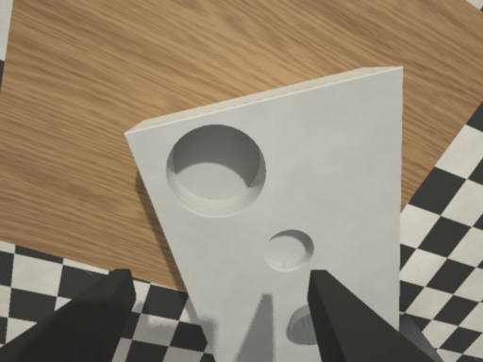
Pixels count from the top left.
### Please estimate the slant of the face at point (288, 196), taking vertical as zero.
90 degrees.

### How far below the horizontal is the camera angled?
67 degrees.

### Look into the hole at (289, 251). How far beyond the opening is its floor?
0.3 inches.

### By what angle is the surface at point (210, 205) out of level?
90 degrees.

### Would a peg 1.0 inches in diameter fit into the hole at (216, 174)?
Yes.

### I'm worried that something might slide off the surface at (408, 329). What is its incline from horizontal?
84 degrees.

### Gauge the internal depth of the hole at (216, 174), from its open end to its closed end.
0.9 inches.

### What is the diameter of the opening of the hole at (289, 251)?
1.2 inches.

